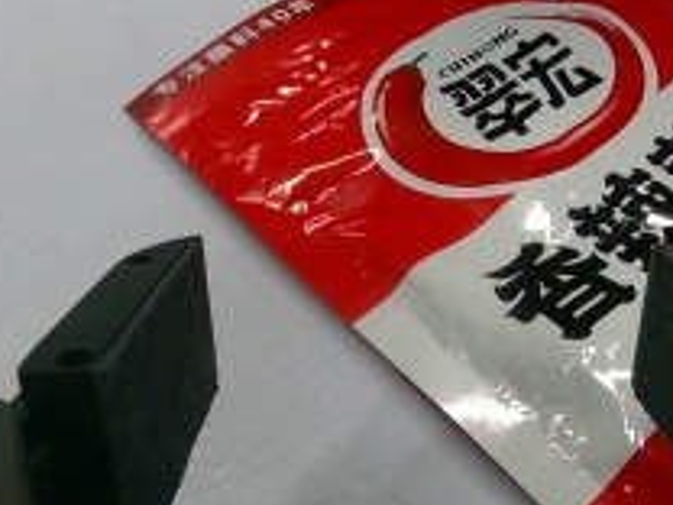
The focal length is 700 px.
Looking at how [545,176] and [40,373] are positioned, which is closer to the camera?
[40,373]

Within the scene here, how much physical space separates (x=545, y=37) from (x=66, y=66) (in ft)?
0.46

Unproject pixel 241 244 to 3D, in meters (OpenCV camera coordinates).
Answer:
(-0.023, -0.002, 0.171)

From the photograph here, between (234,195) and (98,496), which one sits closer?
(98,496)

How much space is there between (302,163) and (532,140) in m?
0.06

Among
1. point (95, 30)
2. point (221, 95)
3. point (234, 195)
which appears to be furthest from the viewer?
point (95, 30)

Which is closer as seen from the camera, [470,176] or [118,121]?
[470,176]

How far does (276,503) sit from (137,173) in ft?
0.32

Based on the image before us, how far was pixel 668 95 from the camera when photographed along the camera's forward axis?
0.18 m

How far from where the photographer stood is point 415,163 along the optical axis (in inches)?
6.76

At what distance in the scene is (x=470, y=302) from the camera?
0.14 m

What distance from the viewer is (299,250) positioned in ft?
0.53

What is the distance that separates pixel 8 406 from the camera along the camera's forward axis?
0.07 metres

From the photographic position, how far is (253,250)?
169 mm

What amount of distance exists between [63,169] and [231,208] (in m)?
0.05

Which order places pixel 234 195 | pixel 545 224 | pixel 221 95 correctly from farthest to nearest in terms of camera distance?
pixel 221 95, pixel 234 195, pixel 545 224

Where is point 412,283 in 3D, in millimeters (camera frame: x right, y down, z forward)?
(17, 7, 152)

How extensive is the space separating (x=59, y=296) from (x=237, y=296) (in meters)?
0.04

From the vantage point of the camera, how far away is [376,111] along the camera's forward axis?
18.4cm

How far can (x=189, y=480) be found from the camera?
0.446 ft

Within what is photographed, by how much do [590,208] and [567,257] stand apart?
1.6 cm

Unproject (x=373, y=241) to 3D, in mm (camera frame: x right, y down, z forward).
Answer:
(9, -2, 160)

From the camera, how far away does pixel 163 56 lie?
0.22 meters
